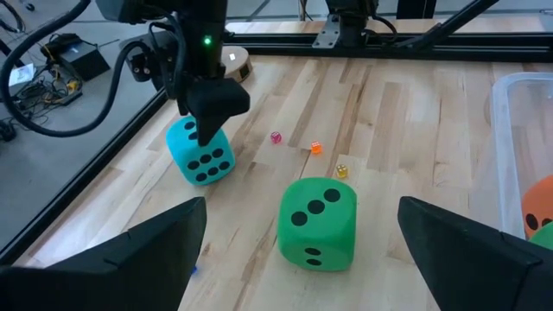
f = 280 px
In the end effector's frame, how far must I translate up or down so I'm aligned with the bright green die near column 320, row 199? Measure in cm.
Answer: Down 8.5 cm.
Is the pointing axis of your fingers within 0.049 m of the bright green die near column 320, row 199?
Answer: nope
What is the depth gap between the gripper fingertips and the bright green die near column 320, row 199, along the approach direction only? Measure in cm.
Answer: Approx. 16.3 cm.
